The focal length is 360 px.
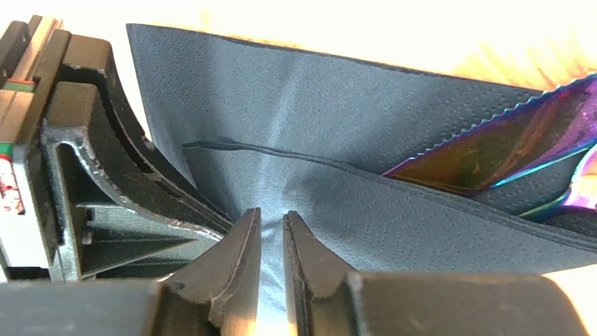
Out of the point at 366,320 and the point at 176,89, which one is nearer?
the point at 366,320

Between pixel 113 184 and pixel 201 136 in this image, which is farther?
pixel 201 136

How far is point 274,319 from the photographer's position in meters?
0.21

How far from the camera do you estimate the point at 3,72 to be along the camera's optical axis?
0.297 ft

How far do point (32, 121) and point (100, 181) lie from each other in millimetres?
25

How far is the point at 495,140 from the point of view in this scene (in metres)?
0.11

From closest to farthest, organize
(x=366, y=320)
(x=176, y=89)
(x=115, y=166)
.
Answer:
1. (x=366, y=320)
2. (x=115, y=166)
3. (x=176, y=89)

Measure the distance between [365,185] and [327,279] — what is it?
59mm

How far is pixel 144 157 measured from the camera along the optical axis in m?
0.13

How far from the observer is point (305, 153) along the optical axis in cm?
14.6

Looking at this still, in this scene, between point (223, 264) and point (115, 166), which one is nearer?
point (223, 264)

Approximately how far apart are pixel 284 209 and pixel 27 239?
0.324 feet

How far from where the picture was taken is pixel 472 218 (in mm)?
113

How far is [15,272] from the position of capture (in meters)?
0.10

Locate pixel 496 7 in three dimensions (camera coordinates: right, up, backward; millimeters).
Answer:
(49, 40, -93)

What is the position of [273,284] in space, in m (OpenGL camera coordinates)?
(-0.013, -0.062, -0.189)

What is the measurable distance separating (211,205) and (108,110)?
7.0 cm

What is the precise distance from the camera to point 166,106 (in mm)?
176

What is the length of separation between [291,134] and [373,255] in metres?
0.06

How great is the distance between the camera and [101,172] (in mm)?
98

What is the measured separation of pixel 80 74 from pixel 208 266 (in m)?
0.07

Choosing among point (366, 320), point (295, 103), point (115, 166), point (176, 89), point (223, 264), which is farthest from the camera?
point (176, 89)

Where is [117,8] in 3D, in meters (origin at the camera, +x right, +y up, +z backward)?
(-0.084, 0.074, -0.161)
